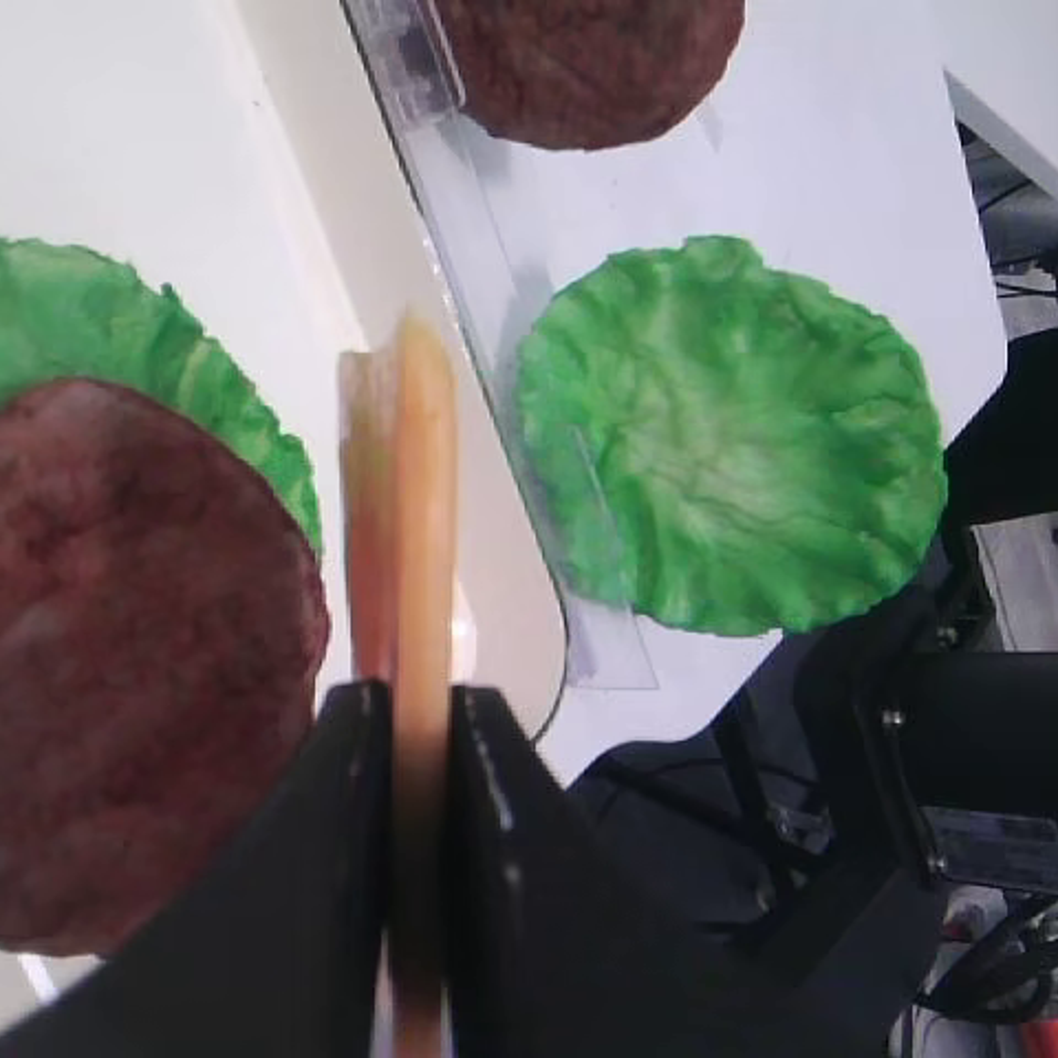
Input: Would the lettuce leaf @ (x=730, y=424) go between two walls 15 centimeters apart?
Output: Yes.
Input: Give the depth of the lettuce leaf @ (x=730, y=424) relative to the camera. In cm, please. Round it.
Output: 29 centimeters.
